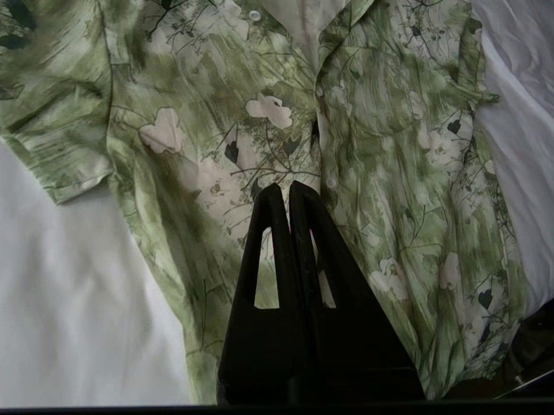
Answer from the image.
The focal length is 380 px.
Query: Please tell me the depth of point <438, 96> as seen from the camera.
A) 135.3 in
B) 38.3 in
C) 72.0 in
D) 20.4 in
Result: D)
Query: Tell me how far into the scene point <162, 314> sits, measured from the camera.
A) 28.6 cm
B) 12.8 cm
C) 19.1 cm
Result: A)
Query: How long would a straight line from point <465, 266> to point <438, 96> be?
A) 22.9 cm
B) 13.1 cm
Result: A)
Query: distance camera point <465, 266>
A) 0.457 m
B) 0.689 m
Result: A)
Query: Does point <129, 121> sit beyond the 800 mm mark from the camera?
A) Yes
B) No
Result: B)
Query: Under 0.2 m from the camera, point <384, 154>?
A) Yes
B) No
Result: B)
